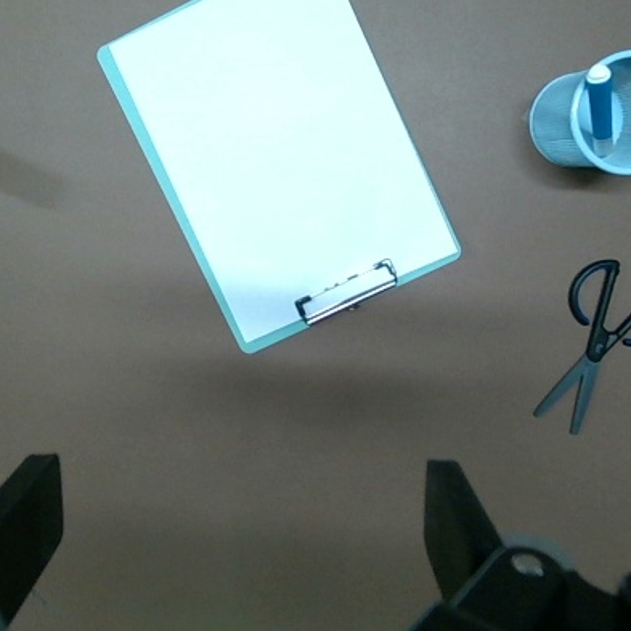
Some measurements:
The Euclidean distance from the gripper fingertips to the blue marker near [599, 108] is 42 cm.
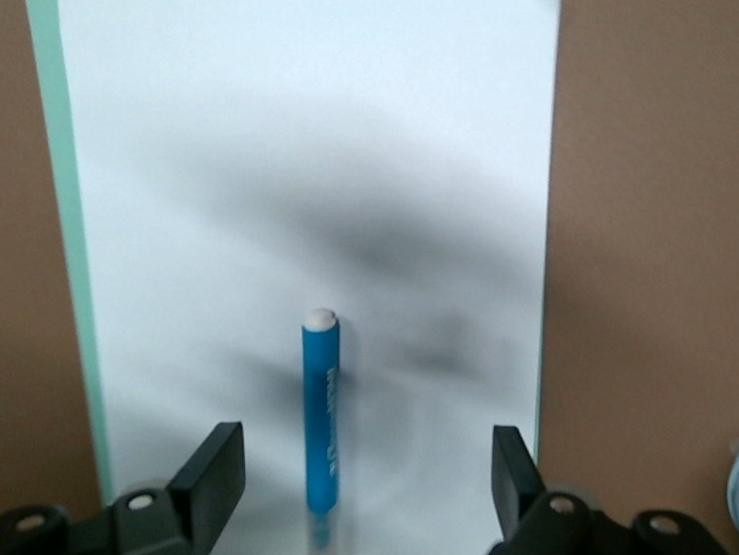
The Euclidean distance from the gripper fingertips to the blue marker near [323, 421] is 8 cm.
